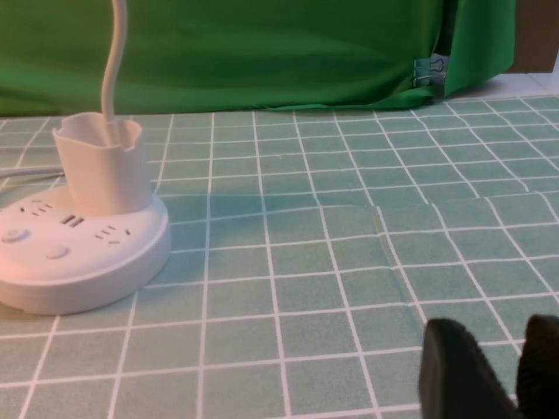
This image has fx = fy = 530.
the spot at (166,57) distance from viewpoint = 0.61 metres
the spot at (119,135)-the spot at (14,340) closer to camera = the spot at (14,340)
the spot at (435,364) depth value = 0.10 metres
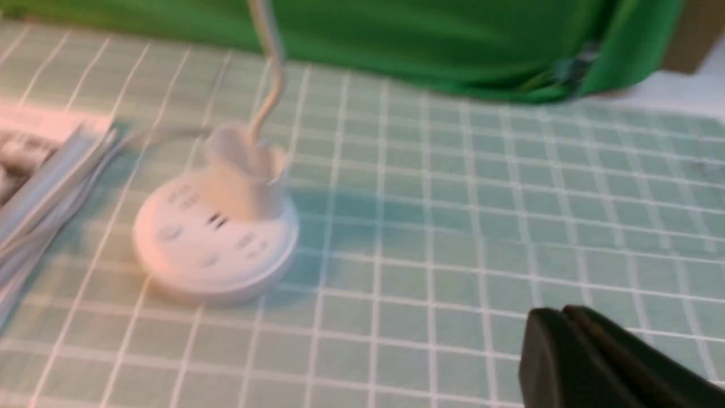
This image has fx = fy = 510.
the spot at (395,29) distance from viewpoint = 0.60 metres
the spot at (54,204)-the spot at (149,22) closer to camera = the spot at (54,204)
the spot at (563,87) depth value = 0.62 metres
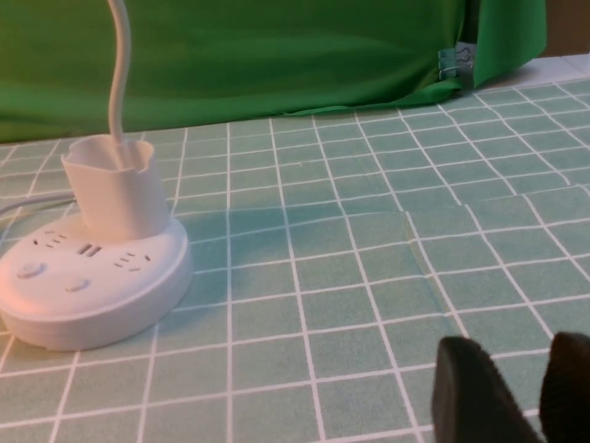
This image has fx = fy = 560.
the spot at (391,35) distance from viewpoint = 0.61 metres
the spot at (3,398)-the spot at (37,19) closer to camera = the spot at (3,398)
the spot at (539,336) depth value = 0.33 metres
